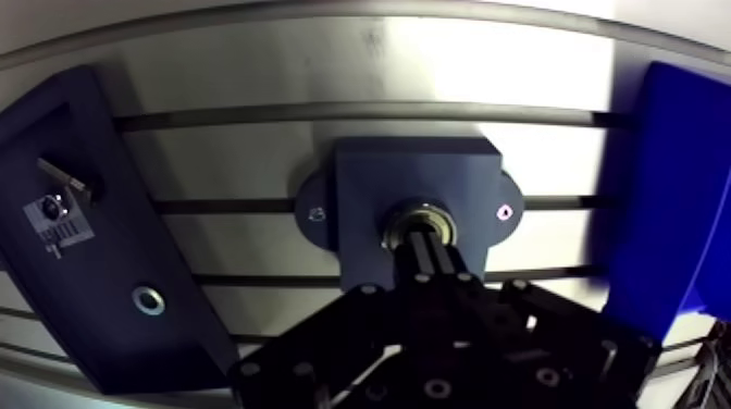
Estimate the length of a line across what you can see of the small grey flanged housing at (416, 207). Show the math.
Real span ≈ 11.7 cm
Opposite edges: (296, 217), (522, 200)
Span in pixels = sqrt((522 - 296)^2 + (217 - 200)^2) = 227 px
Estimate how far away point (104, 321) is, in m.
0.26
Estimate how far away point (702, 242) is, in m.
0.14
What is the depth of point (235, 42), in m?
0.18
